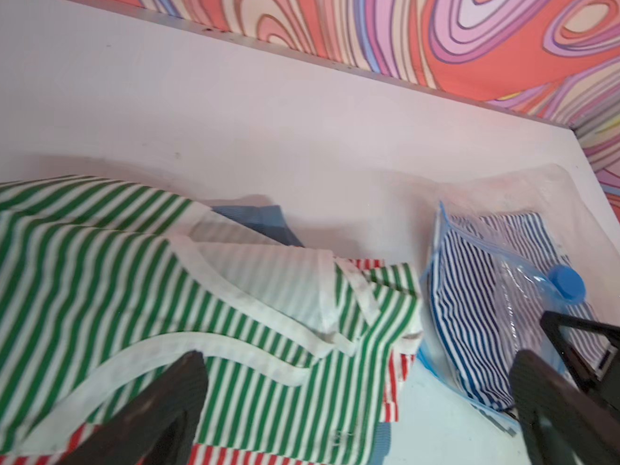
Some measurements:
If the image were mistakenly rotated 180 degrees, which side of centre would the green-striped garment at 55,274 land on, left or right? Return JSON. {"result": "right"}
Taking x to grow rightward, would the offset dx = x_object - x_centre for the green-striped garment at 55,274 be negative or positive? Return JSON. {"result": "negative"}
